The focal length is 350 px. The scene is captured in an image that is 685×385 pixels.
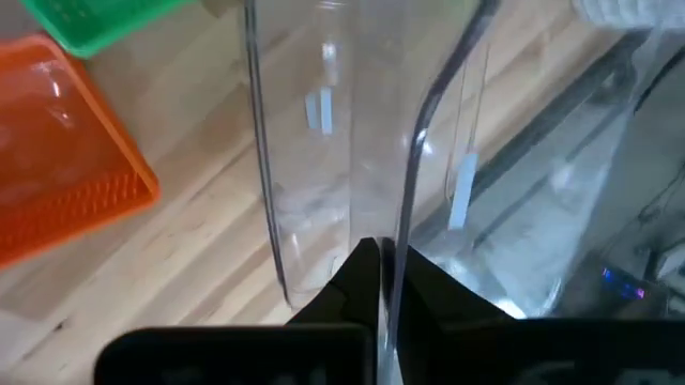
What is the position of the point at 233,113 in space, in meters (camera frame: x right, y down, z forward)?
(-0.102, -0.071, 0.308)

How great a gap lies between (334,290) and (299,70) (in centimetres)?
28.1

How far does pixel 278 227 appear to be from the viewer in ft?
1.239

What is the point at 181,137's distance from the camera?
298mm

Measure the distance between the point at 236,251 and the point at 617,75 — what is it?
55.1cm

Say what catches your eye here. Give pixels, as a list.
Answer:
- bin (391, 231)

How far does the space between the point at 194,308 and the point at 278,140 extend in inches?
8.20

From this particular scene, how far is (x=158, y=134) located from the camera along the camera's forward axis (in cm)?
29.0

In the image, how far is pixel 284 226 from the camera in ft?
1.245

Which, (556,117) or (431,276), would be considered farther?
(556,117)

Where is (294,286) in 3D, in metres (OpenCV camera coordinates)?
(-0.065, 0.113, 0.422)

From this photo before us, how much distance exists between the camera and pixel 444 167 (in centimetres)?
43.5

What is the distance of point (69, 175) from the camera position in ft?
0.881

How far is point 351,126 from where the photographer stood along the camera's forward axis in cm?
35.8

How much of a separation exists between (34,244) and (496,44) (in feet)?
1.508

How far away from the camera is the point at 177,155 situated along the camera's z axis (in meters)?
0.303

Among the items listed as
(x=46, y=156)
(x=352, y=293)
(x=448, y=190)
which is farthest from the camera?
(x=448, y=190)

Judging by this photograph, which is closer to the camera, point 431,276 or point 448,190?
point 431,276
